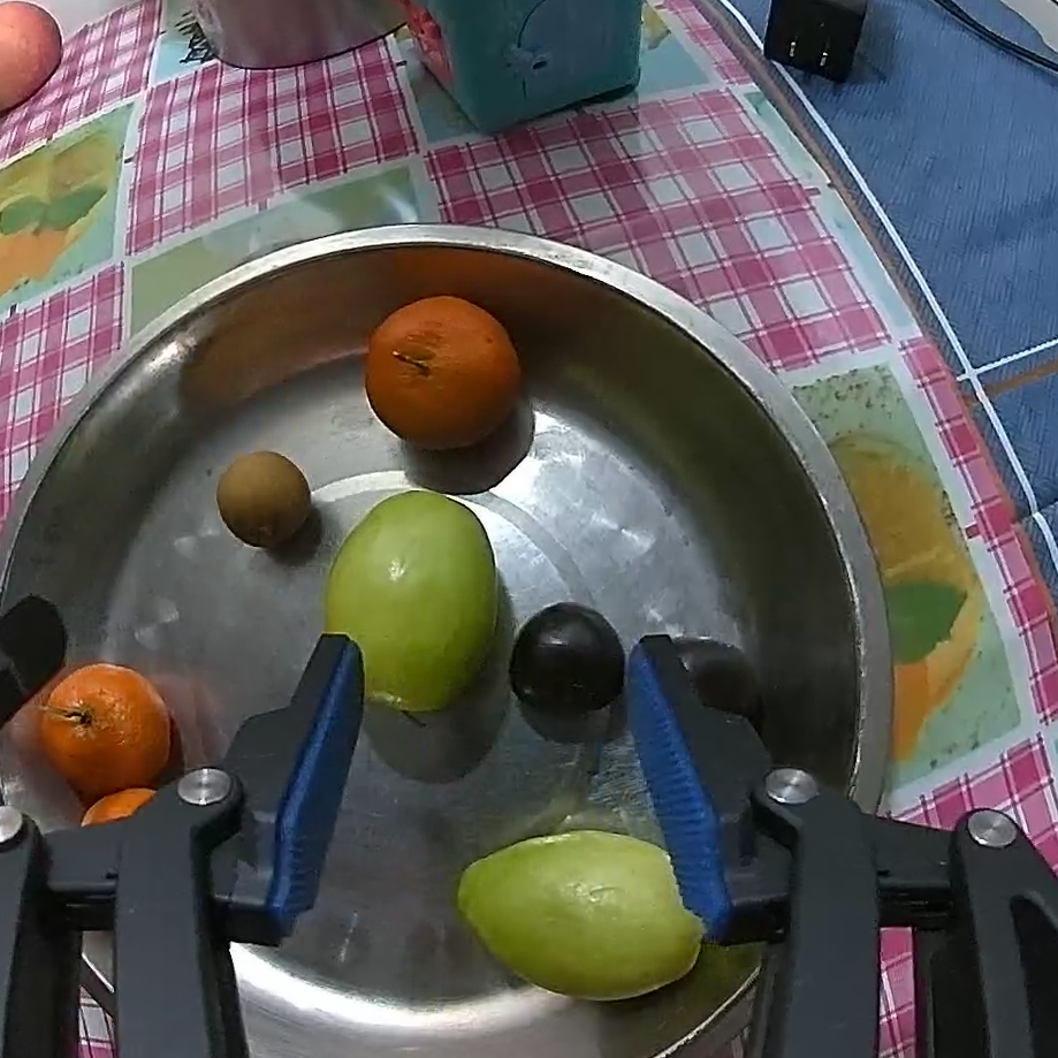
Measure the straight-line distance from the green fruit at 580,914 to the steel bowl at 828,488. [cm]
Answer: approximately 10.4 centimetres
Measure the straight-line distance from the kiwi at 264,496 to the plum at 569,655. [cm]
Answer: approximately 8.7 centimetres
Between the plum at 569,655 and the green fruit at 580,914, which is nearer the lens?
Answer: the green fruit
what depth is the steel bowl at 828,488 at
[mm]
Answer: approximately 144 millimetres
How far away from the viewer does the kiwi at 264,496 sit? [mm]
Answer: approximately 177 millimetres
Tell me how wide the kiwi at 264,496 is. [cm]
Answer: approximately 2.5 centimetres
